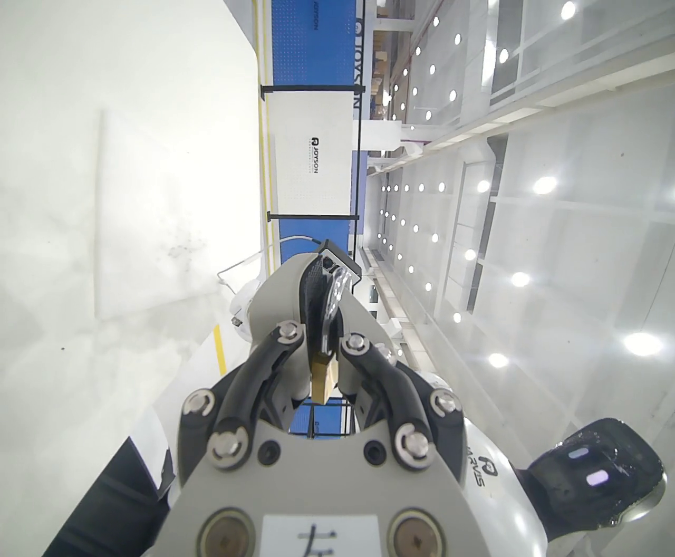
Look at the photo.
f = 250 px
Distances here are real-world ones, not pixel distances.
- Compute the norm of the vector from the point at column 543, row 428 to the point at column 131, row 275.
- Roughly 7396 millimetres
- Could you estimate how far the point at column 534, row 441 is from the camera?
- Roughly 5141 millimetres
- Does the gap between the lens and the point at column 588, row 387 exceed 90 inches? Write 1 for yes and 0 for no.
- 1
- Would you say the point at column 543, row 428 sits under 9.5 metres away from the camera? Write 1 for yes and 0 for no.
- 1
